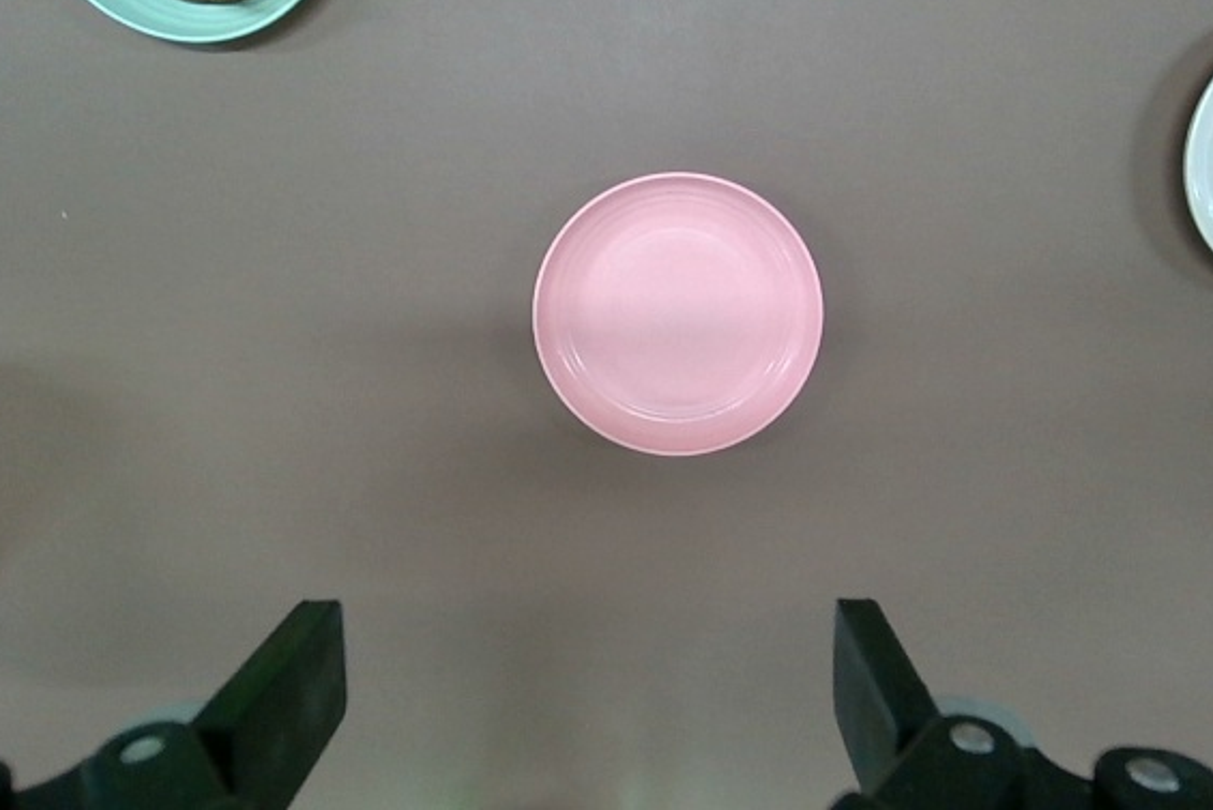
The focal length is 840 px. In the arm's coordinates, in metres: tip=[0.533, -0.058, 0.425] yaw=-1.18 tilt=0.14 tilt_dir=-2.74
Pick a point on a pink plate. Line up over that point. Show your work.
Pink plate: at (677, 304)
Going straight down, the gripper lands at: (628, 257)
Error right in the picture ≈ 0.033 m
Error up in the picture ≈ -0.034 m
Picture right, in the arm's axes = (cos(yaw), sin(yaw)) = (cos(-1.18), sin(-1.18)) = (0.381, -0.925)
Picture up, in the arm's axes = (-sin(yaw), cos(yaw)) = (0.925, 0.381)
Move = error right * picture right + error up * picture up = 0.033 * (0.381, -0.925) + (-0.034) * (0.925, 0.381) = (-0.019, -0.043) m
New position = tip + move = (0.533, -0.058) + (-0.019, -0.043) = (0.514, -0.101) m
Length of the move = sqrt((-0.019)^2 + (-0.043)^2) = 0.047 m
Lined up already (within 0.02 m)? 0.047 >= 0.02, so no
